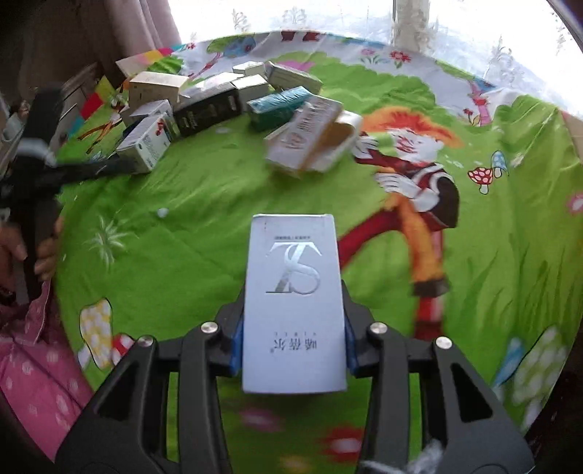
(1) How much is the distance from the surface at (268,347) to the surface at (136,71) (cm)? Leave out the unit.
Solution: 70.4
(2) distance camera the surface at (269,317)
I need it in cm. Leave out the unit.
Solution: 8.9
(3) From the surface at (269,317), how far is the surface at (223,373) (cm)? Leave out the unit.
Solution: 3.2
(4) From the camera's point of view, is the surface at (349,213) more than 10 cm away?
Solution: yes
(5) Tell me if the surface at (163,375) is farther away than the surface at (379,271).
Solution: no
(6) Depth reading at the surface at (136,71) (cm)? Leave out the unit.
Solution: 38.2
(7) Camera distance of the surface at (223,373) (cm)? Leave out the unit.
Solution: 6.7
